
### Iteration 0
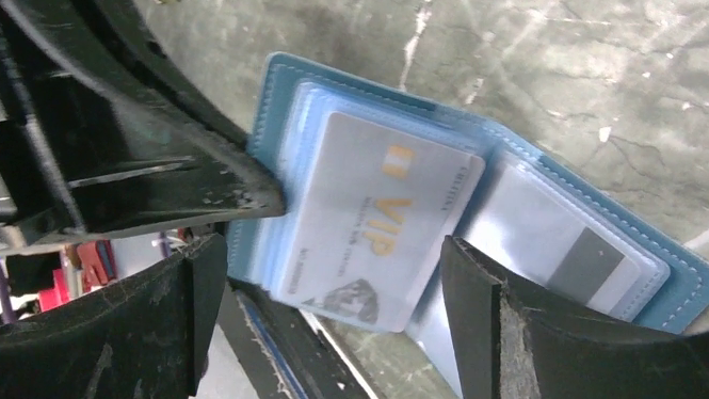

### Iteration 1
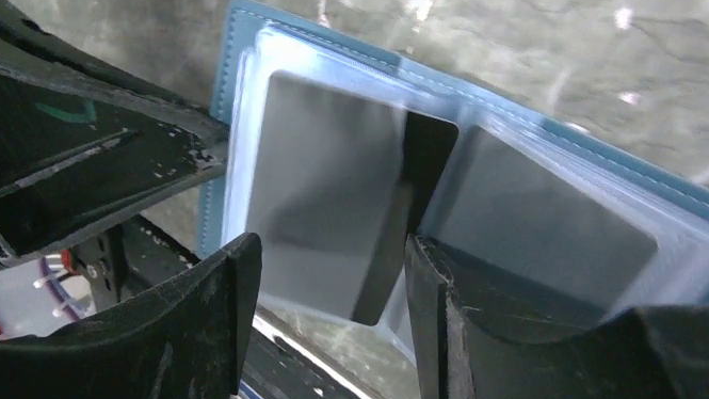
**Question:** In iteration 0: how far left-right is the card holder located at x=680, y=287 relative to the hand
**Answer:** 9.3 cm right.

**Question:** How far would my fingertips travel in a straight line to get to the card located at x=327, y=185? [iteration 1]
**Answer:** 2.1 cm.

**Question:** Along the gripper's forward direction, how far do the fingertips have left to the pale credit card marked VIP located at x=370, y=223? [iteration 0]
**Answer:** 1.6 cm.

